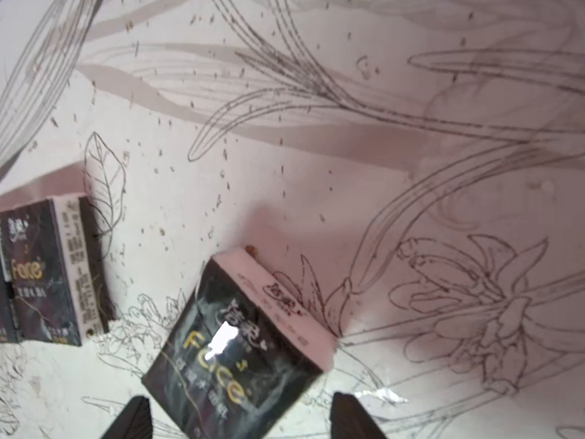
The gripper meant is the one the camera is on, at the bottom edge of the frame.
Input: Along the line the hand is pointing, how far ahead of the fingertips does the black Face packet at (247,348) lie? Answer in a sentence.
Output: In the gripper's forward direction, the gap from the tips to the black Face packet at (247,348) measures 0.7 inches.
